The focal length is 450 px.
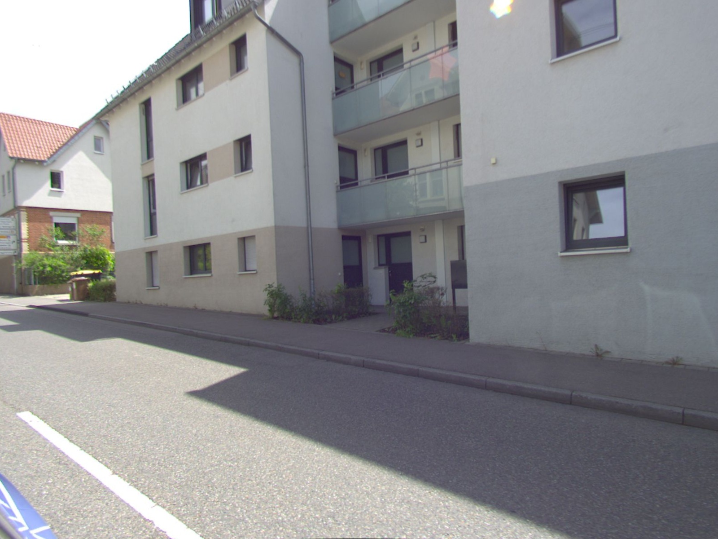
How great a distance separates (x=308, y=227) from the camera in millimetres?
12900

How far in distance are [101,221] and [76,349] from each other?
85.2 feet

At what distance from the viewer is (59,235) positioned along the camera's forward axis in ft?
91.1

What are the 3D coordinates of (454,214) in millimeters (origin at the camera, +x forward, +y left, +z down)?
(12065, -2595, -1430)

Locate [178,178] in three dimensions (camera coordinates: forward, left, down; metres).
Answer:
(15.53, 6.24, -3.08)

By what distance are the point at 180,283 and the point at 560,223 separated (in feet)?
42.4

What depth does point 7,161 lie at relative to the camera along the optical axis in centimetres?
2865

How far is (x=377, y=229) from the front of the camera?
14.7 m

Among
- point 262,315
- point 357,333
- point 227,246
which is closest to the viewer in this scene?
point 357,333

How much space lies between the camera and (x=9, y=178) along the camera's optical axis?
94.1ft

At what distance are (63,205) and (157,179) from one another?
1711cm

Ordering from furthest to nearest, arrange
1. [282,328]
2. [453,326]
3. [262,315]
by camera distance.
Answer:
[262,315] → [282,328] → [453,326]

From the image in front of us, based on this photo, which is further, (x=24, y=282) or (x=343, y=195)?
(x=24, y=282)

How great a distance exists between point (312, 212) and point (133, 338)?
5.86 meters

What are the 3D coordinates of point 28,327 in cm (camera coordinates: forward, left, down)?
(1205, 890, 152)

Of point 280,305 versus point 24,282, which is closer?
point 280,305

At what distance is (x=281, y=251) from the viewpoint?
12.3m

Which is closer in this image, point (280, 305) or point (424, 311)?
point (424, 311)

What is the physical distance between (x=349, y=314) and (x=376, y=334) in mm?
2775

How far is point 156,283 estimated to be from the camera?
17314 mm

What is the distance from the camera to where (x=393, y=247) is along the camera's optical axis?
1455cm

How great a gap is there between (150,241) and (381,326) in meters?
11.4

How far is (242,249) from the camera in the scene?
13431 millimetres
